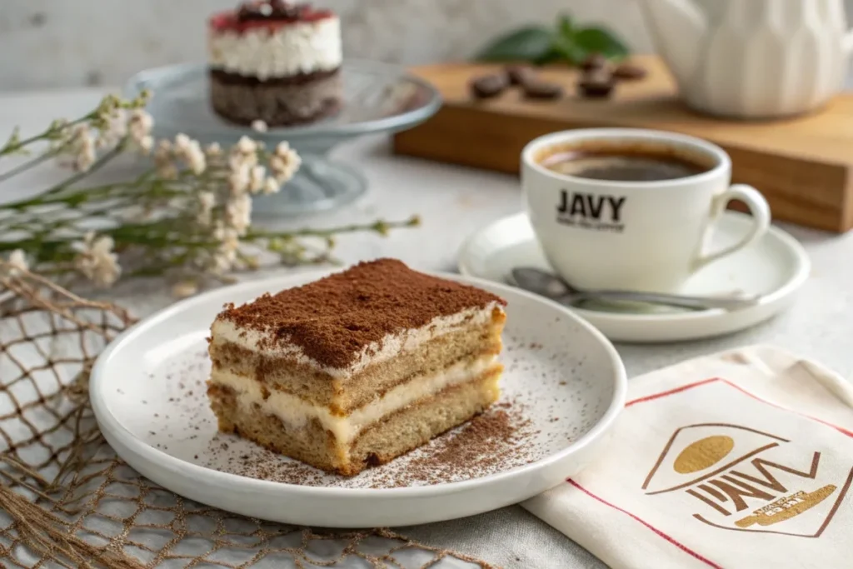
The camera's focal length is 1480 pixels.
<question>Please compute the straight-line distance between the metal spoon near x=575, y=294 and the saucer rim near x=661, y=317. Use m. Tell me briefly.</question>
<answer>The distance from the metal spoon near x=575, y=294 to the saucer rim near x=661, y=317 is 0.053m.</answer>
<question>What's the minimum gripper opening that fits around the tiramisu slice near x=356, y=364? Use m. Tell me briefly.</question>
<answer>The span of the tiramisu slice near x=356, y=364 from edge to edge is 0.075m.</answer>
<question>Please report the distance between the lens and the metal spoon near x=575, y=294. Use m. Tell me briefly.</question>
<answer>The metal spoon near x=575, y=294 sits 0.674m from the camera.</answer>
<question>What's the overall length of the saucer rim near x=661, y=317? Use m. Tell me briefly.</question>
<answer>The longest measurement of the saucer rim near x=661, y=317 is around 0.159m.</answer>
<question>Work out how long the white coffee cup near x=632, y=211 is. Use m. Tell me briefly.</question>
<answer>At full length, the white coffee cup near x=632, y=211 measures close to 0.110m.</answer>
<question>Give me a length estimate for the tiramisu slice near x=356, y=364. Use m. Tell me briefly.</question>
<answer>The overall length of the tiramisu slice near x=356, y=364 works out to 0.115m.</answer>
